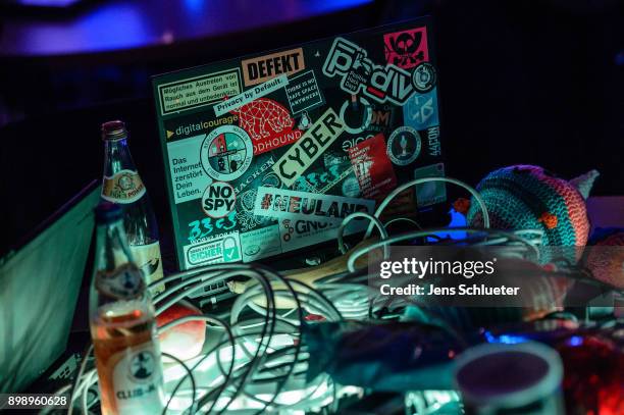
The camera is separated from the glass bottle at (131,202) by 5 feet.
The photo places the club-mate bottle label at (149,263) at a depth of 5 feet.
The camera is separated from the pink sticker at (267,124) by 5 feet.
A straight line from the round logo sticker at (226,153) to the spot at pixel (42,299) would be 1 foot long.
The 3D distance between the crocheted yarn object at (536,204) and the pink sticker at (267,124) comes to 1 foot.
